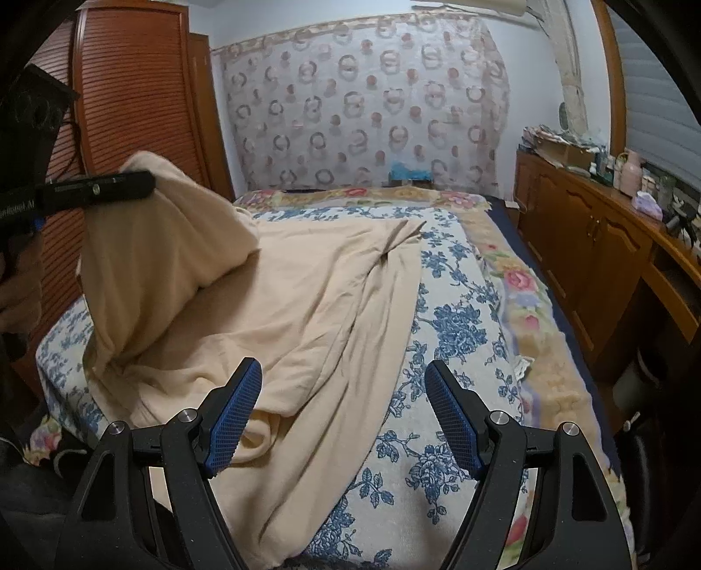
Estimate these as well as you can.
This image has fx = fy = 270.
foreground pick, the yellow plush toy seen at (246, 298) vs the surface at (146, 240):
Not in the image
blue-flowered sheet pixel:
(451, 329)
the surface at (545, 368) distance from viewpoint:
17 in
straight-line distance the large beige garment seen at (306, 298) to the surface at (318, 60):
87 in
